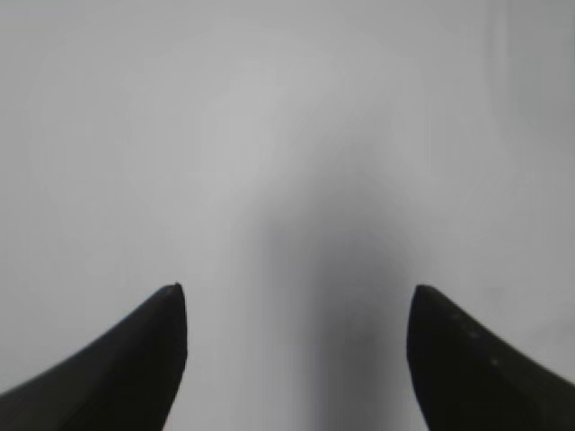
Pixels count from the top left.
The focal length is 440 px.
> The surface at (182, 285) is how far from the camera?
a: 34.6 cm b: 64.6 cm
a: 34.6 cm
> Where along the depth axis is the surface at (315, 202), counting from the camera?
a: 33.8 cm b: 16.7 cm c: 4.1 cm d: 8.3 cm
a: 33.8 cm
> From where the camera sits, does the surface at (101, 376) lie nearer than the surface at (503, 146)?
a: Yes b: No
a: Yes
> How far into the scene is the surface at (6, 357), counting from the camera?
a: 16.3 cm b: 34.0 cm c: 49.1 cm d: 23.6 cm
b: 34.0 cm
